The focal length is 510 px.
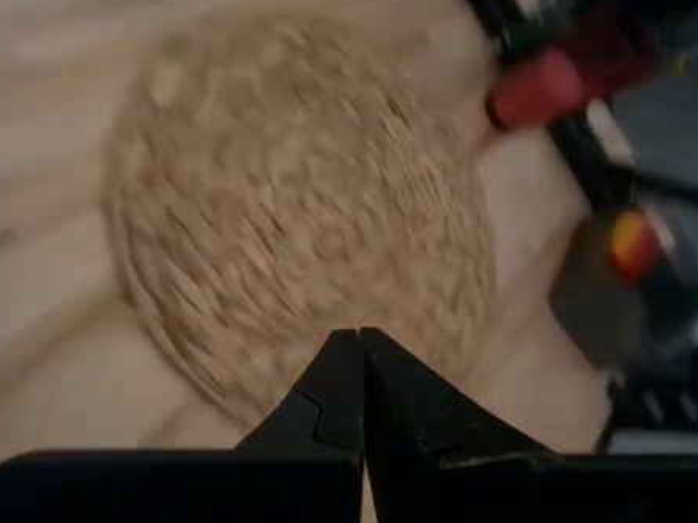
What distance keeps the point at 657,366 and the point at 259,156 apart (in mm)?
486

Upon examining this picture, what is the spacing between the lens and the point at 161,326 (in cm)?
31.7

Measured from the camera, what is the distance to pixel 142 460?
3.4cm

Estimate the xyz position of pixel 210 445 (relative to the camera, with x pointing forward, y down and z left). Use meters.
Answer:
(0.323, 0.119, 0.090)

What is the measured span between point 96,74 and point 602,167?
0.603 m

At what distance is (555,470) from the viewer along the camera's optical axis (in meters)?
0.036

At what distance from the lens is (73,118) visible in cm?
32.2

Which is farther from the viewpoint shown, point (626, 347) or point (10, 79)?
point (626, 347)

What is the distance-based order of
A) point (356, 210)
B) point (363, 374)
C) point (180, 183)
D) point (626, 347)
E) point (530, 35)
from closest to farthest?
point (363, 374)
point (180, 183)
point (356, 210)
point (626, 347)
point (530, 35)

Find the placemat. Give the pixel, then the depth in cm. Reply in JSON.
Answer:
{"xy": [300, 213], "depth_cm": 39.8}

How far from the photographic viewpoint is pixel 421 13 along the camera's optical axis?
22.96 inches

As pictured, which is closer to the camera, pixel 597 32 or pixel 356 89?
pixel 356 89

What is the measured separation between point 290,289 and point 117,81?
191 mm

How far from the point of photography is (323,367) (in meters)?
0.083

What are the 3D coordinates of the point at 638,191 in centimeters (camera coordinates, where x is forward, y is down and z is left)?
(65.1, -8.7, -35.7)

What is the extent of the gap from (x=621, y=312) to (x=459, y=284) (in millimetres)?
180

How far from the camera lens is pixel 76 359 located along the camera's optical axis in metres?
0.289

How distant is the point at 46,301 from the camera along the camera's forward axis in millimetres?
287
